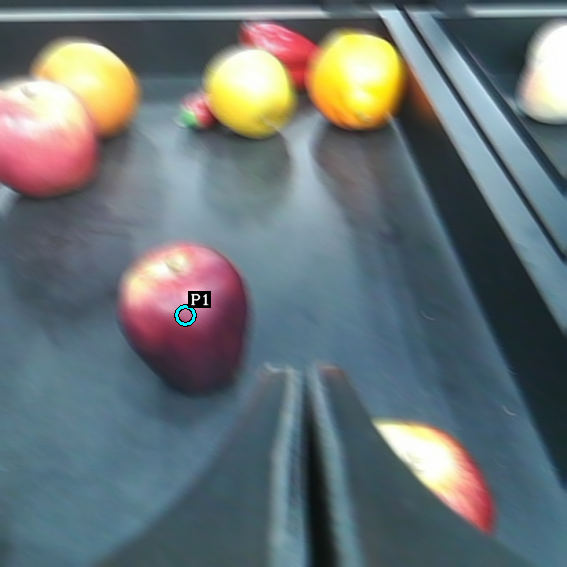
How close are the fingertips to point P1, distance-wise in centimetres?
Point P1 is located 24.5 cm from the end effector's fingertips.

